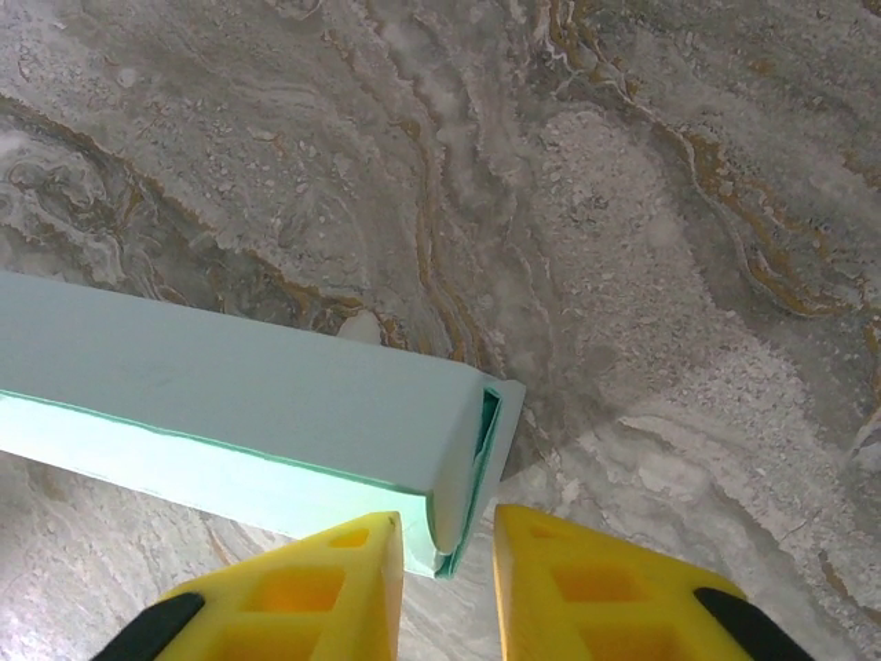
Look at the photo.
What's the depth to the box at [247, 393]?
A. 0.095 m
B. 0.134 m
A.
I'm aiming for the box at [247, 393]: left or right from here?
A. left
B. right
A.
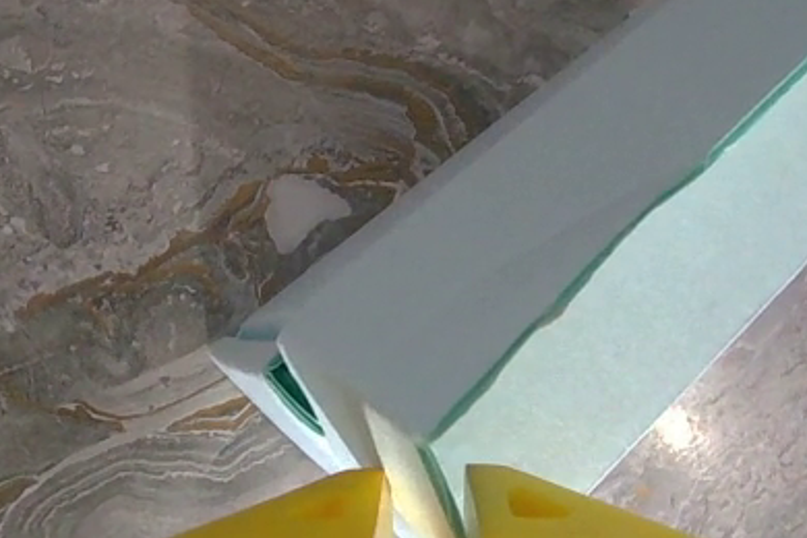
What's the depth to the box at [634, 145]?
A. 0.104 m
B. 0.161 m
A.
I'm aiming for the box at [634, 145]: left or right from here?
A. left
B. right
B.
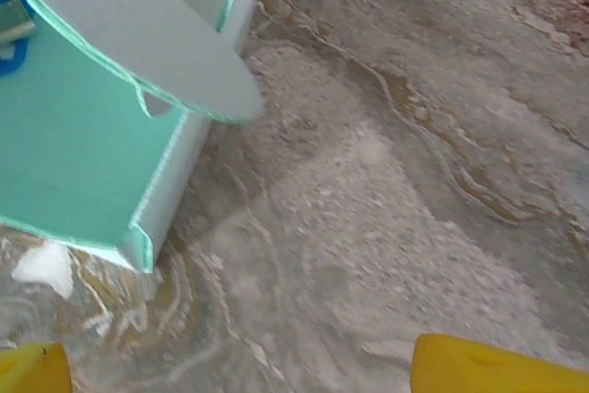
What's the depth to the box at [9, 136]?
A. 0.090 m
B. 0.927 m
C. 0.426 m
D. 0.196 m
D.
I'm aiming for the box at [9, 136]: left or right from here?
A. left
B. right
A.
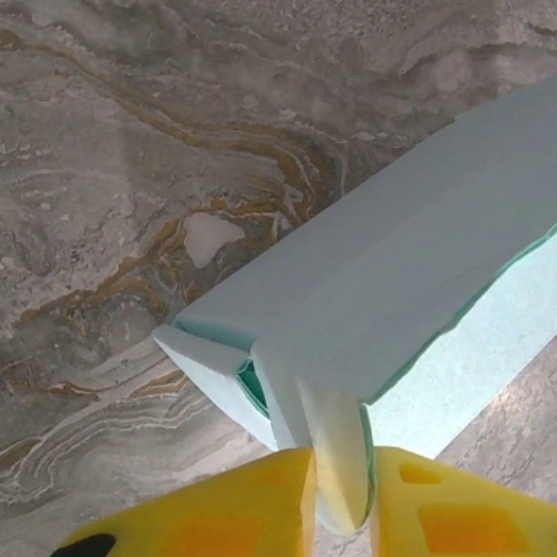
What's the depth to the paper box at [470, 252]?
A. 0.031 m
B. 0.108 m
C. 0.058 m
B.
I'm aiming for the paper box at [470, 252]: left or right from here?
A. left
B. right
B.
